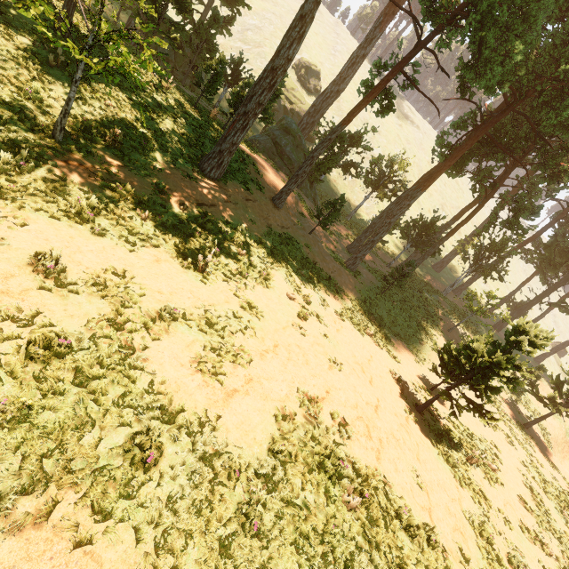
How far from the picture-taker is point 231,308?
29.9 feet

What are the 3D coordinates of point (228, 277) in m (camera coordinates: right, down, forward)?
(-2.02, -0.24, 10.34)

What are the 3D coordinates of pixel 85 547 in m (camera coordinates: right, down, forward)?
(-2.34, 3.09, 3.35)

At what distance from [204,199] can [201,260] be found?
429 centimetres

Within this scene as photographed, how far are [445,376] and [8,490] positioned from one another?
14635mm

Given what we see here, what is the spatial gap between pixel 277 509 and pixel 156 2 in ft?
80.8

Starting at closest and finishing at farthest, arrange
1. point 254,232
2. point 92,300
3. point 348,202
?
point 92,300 → point 254,232 → point 348,202

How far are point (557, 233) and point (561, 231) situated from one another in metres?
0.42

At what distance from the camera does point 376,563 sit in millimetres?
5266

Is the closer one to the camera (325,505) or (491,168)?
(325,505)

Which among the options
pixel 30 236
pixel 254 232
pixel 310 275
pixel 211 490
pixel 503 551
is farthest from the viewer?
pixel 310 275

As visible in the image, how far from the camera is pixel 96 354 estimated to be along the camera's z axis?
511cm

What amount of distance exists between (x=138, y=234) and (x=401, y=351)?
678 inches

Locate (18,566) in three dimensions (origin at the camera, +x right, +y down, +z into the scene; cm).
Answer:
(-278, 295, 297)

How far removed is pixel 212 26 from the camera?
2308 cm

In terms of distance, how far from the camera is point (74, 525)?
11.1 feet

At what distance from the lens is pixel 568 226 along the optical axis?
115 ft

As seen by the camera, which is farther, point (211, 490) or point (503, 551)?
point (503, 551)

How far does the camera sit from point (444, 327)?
90.7ft

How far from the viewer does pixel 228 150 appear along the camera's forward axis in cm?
1424

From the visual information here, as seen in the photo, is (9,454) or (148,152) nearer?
(9,454)

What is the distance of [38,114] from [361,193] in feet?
132

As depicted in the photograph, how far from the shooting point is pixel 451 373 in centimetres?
1655
